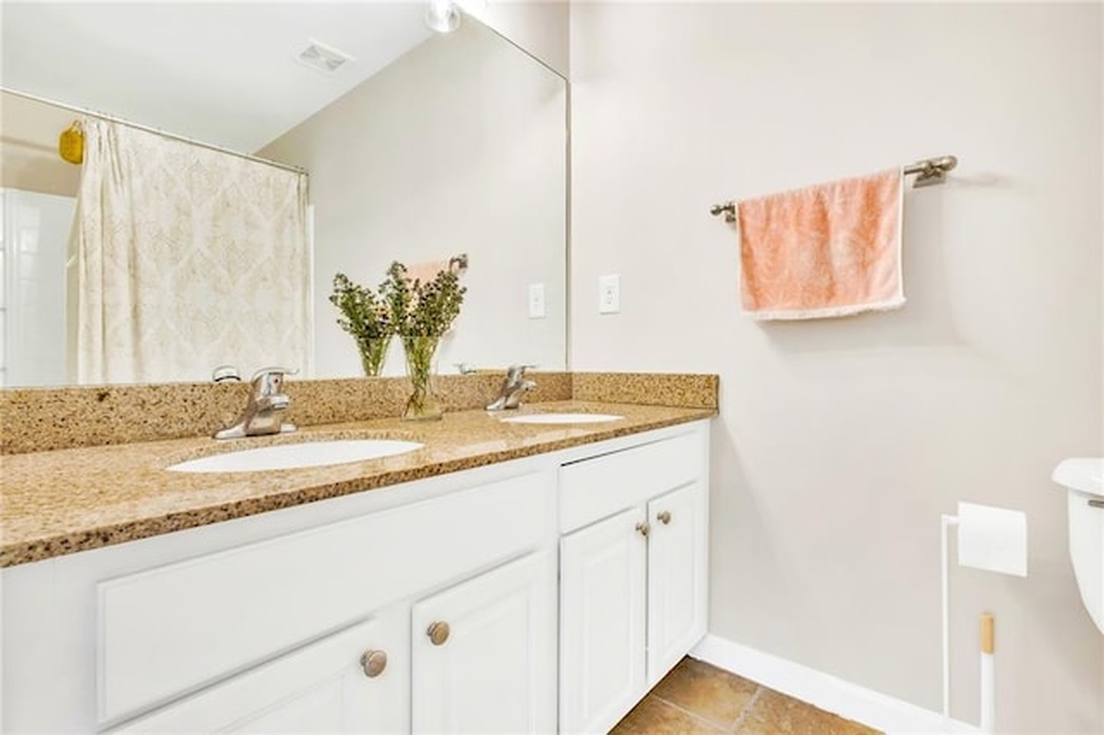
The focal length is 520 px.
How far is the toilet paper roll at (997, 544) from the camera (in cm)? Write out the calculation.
Opposite edges: (992, 506), (992, 572)
True size ≈ 12.6 cm
Size in pixels = 572 - 506 = 66 px
Distance = focal length · true size / size in pixels = 520 · 12.6 / 66 = 99.3 cm
